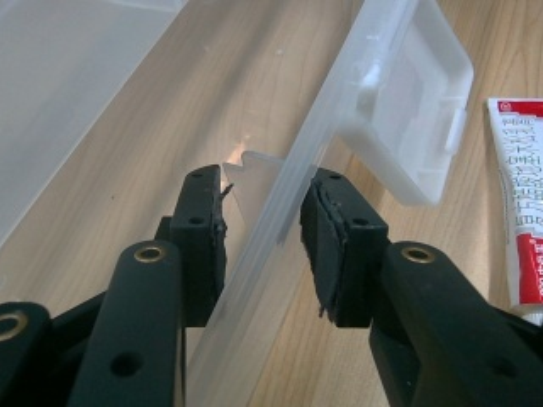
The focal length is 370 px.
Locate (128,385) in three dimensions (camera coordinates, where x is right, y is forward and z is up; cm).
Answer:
(-1.8, 4.5, -2.3)

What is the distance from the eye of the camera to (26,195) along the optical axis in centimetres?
21.5

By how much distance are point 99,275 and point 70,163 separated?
0.084 metres

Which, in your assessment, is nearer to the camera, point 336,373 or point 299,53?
point 336,373

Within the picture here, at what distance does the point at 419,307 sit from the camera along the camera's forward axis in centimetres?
6.2

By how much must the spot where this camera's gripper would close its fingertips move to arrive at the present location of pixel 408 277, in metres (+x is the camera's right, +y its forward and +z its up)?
(0.025, -0.044, -0.007)

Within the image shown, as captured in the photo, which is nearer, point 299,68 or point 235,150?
point 235,150

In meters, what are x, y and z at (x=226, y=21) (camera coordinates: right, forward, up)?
(-0.034, 0.274, 0.138)

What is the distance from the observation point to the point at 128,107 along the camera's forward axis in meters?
0.240

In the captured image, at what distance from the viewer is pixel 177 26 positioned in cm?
27.7

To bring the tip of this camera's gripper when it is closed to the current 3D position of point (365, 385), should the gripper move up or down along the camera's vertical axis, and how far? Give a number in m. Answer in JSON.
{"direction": "down", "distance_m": 0.068}

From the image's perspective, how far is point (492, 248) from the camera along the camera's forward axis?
0.176 metres

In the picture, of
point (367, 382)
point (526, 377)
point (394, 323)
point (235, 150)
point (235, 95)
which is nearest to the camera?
point (526, 377)

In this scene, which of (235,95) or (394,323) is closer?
(394,323)

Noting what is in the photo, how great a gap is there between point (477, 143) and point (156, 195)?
0.574 ft

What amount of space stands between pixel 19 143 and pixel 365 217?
0.839 feet

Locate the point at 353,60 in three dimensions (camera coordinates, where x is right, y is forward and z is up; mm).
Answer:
(22, 102, 39)

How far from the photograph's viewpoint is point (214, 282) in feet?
0.268

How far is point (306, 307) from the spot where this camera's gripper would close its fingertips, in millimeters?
71

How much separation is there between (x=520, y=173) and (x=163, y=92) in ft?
0.677

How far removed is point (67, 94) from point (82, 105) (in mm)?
22

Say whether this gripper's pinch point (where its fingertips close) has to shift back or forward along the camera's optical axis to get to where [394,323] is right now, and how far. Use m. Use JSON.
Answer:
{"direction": "back", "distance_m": 0.040}

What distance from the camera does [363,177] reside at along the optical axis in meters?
0.197

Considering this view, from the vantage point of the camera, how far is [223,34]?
0.266m

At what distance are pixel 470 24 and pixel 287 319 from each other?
0.716 ft

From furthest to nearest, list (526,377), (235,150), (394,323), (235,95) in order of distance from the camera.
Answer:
(235,95)
(235,150)
(394,323)
(526,377)

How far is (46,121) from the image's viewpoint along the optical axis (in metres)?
0.246
